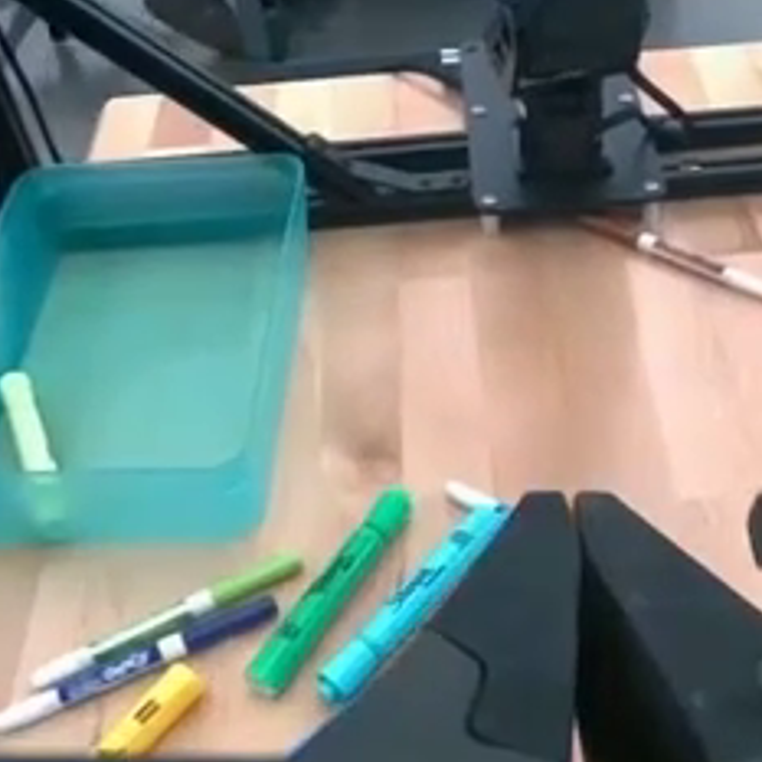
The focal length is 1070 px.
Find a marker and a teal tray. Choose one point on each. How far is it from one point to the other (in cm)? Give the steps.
Marker: pixel (282, 652), depth ≈ 48.7 cm
Teal tray: pixel (129, 299), depth ≈ 68.6 cm
Difference across the image ≈ 22.3 cm
Depth difference = 68.6 - 48.7 = 19.9 cm
Distance = √(difference across the image² + depth difference²) = √(22.3² + 19.9²) = 29.9 cm
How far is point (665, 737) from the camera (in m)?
0.070
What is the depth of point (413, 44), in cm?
222.0
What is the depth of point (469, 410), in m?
0.603
